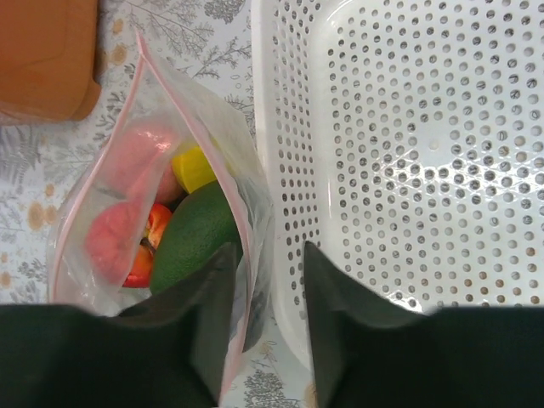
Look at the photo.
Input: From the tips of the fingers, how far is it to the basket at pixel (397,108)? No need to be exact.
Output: ~21 cm
